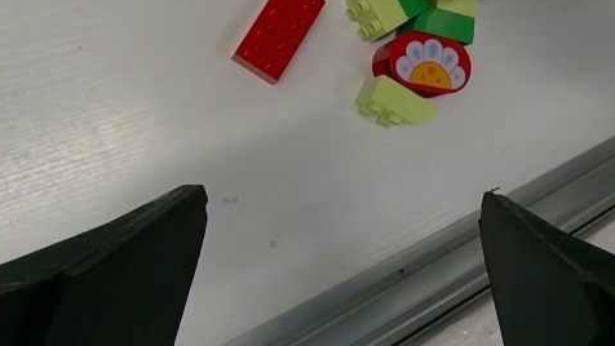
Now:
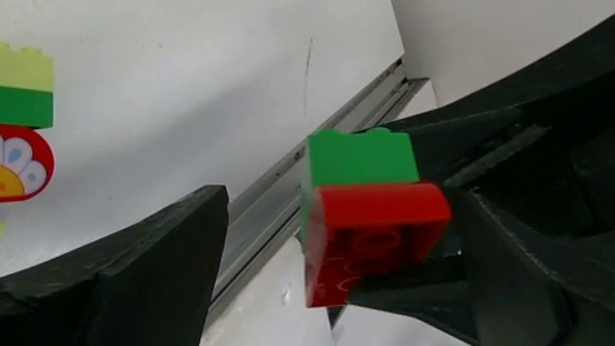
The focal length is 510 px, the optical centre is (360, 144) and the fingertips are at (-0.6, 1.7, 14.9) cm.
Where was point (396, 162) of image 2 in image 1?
out of view
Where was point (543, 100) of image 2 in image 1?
out of view
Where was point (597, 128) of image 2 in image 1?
out of view
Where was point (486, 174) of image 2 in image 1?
out of view
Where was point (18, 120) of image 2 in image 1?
[453, 35]
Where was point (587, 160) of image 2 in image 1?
out of view
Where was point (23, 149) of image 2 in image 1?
[453, 56]
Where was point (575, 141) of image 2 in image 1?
out of view
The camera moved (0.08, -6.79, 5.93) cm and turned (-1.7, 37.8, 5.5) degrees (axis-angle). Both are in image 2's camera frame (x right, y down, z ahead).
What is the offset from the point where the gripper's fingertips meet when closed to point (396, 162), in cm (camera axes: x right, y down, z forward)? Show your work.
Match in image 1: out of view, so can't triangulate
Depth by eye: about 15.1 cm
Right of the camera = (x - centre x) * depth / focal length = (396 - 360) * 15.1 / 510 = 1.1 cm
Down from the camera = (y - centre y) * depth / focal length = (162 - 144) * 15.1 / 510 = 0.5 cm
From the fingertips = (right, down, depth) - fingertips = (1.1, 0.5, 15.1) - (-0.6, 1.7, 14.9) = (1.7, -1.2, 0.2) cm
Would closing now pinch that exact spot? maybe
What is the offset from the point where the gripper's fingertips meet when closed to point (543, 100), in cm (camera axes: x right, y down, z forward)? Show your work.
Match in image 1: out of view, so can't triangulate
Depth by eye: about 17.1 cm
Right of the camera = (x - centre x) * depth / focal length = (543 - 360) * 17.1 / 510 = 6.1 cm
Down from the camera = (y - centre y) * depth / focal length = (100 - 144) * 17.1 / 510 = -1.5 cm
From the fingertips = (right, down, depth) - fingertips = (6.1, -1.5, 17.1) - (-0.6, 1.7, 14.9) = (6.7, -3.2, 2.2) cm
Would closing now pinch that exact spot? no
